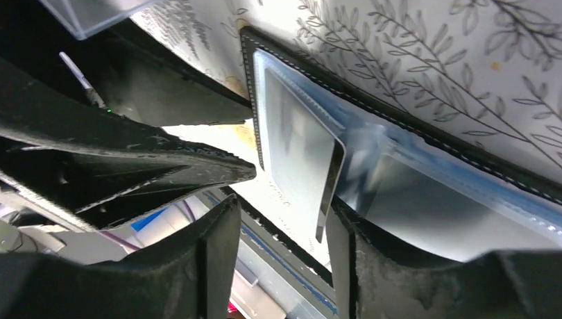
Q: Point column 531, row 169 closer than 5 inches to the lens? Return a boolean.
A: True
Q: Which one is more in the foreground, point column 267, row 166 or point column 338, row 155?
A: Point column 338, row 155
Q: Identify whichever of point column 202, row 39 and point column 2, row 85 lies farther from the camera.
A: Point column 202, row 39
Q: I want the one farther from the camera, point column 544, row 190 or point column 36, row 43.
A: Point column 36, row 43
Q: what's the real distance point column 544, row 190 to point column 202, row 39
A: 6.3 inches
Q: So how far is point column 338, row 155 from point column 267, row 166?
A: 3.3 inches
Q: Judging from the image, how far is point column 2, row 85 from point column 36, row 43?
A: 1.9 inches
